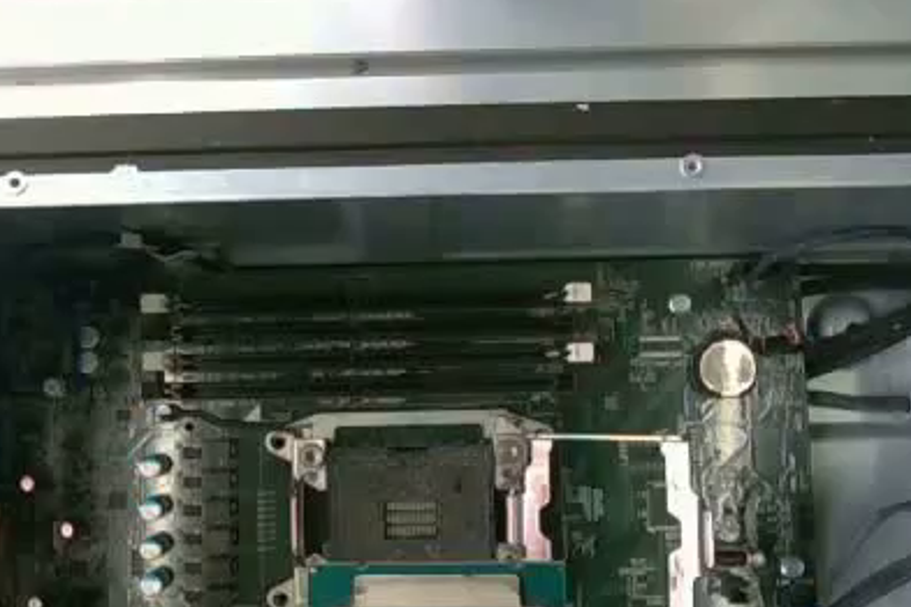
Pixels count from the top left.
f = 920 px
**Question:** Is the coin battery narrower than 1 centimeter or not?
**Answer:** no

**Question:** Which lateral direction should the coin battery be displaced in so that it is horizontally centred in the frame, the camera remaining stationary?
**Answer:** left

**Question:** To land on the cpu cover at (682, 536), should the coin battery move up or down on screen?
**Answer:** down

